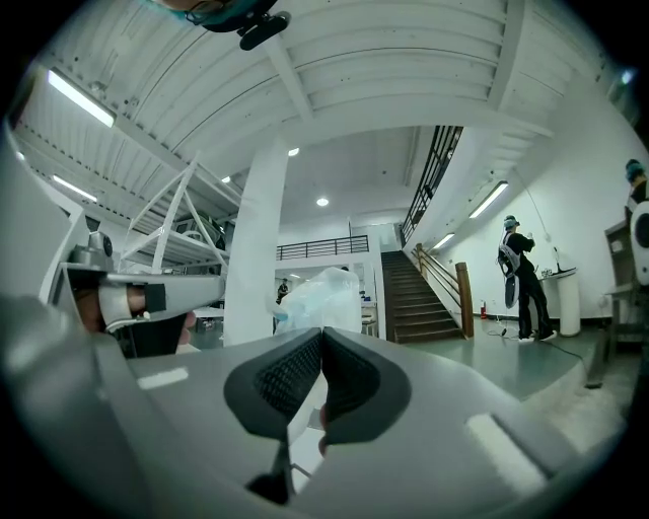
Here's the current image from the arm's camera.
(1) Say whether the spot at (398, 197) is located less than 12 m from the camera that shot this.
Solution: yes
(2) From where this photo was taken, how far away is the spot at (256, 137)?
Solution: Maybe 1.42 m.
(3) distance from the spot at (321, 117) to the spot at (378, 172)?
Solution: The distance is about 4.66 m.
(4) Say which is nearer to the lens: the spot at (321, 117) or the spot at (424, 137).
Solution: That's the spot at (321, 117).
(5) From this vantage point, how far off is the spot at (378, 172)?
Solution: It's roughly 5.07 m from the lens.
